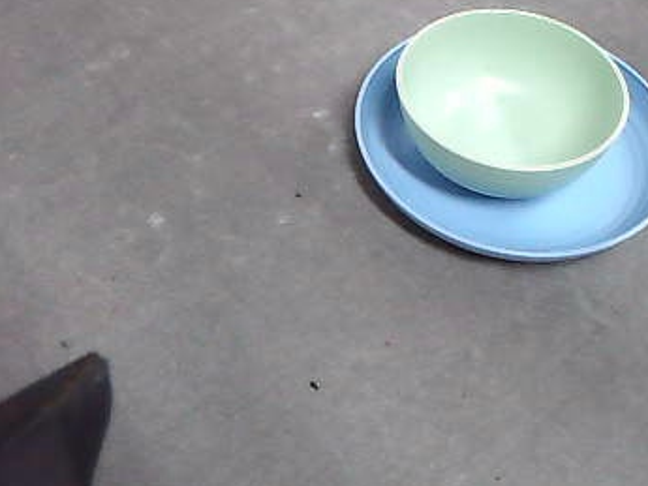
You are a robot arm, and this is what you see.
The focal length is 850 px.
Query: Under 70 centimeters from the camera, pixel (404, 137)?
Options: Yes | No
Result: Yes
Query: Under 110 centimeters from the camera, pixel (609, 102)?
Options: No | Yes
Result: Yes
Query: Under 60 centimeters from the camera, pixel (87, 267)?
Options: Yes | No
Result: Yes
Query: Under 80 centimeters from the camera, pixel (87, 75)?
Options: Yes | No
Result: Yes
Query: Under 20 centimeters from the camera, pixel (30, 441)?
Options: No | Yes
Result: Yes
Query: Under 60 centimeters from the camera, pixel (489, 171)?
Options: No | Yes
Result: Yes
